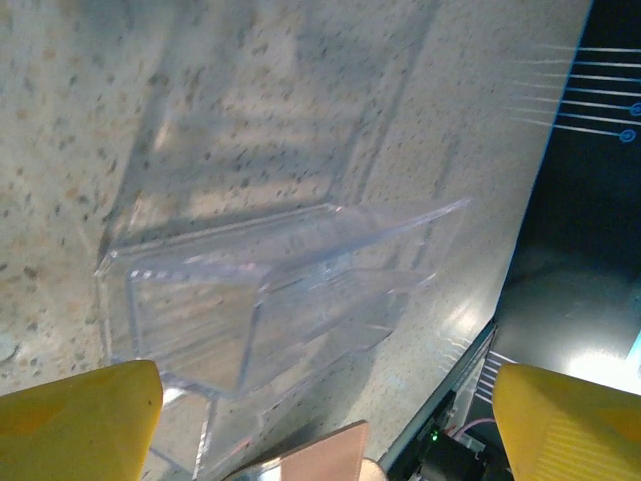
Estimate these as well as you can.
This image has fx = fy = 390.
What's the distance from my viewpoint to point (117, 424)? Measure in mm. around 76mm
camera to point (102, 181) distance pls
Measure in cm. around 10.1cm
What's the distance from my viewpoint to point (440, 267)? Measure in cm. around 34.9cm
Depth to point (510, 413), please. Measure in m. around 0.086m
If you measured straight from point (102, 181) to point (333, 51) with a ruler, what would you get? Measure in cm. around 10.0cm
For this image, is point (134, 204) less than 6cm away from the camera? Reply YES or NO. NO
